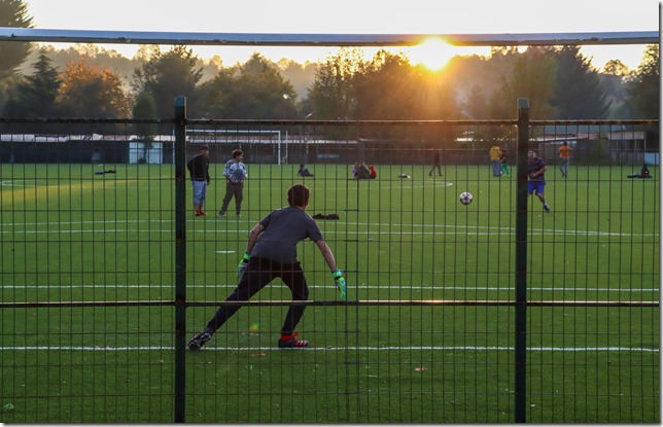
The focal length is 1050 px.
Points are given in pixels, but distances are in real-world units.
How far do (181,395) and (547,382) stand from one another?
3.41 m

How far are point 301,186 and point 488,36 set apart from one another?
12.6 ft

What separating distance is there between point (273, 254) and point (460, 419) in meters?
2.84

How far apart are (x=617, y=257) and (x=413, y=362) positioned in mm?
10216

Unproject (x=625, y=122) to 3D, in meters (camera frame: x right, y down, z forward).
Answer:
(2.09, -0.65, 7.45)

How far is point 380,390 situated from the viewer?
28.8ft

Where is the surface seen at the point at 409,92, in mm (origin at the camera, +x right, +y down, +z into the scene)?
(5827, -9107, 78375)

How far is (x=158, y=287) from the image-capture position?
14.3 meters

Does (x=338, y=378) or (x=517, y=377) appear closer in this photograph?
(x=517, y=377)

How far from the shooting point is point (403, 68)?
71.6m

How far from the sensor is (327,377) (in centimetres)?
925

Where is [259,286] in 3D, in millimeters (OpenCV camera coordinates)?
(-634, 647, 9258)

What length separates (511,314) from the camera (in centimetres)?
1293

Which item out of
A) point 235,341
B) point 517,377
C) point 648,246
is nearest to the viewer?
point 517,377

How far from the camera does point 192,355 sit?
10.1 metres

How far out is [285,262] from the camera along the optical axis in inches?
396

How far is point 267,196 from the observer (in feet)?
112

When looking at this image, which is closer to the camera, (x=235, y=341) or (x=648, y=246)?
(x=235, y=341)

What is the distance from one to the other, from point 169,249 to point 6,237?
5187mm

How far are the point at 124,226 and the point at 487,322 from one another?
579 inches

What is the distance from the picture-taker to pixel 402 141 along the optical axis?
317 inches

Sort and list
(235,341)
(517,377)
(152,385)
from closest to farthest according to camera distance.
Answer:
1. (517,377)
2. (152,385)
3. (235,341)

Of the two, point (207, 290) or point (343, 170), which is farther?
point (207, 290)
